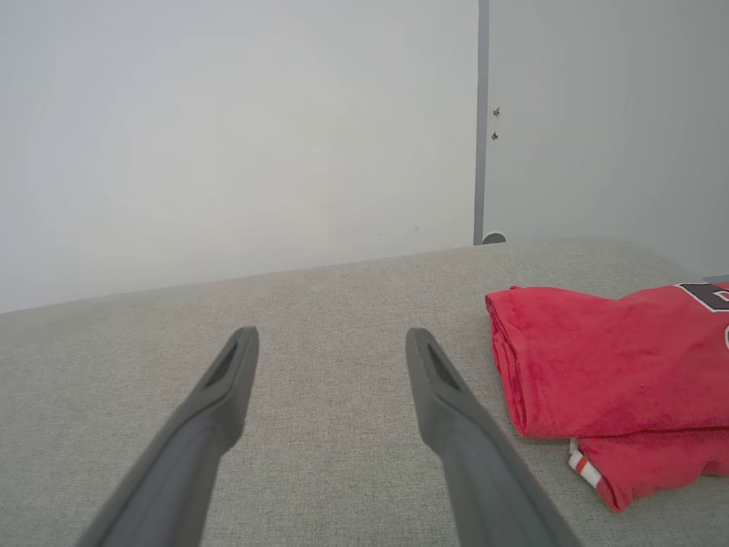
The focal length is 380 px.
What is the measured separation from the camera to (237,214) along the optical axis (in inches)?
26.05

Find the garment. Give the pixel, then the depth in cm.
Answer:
[632, 365], 25.7 cm

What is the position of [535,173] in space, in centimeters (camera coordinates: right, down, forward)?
(31.4, -18.4, 72.2)

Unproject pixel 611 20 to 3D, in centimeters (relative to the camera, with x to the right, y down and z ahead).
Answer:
(38.4, -39.4, 60.2)

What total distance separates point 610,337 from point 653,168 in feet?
2.02

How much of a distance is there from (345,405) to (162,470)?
23.5 centimetres

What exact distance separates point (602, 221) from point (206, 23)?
781 millimetres

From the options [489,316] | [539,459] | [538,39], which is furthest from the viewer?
[538,39]

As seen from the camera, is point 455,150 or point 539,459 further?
point 455,150

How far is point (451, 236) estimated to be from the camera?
0.70 metres

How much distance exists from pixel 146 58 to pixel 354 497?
2.110 ft

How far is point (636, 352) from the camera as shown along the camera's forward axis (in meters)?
0.26

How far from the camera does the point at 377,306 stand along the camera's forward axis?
39.4 centimetres

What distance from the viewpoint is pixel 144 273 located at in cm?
70.5

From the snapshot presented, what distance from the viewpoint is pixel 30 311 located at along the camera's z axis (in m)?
0.54

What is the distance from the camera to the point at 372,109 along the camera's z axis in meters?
0.59

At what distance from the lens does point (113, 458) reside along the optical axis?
0.877 feet

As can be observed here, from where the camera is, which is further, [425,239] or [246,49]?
[425,239]
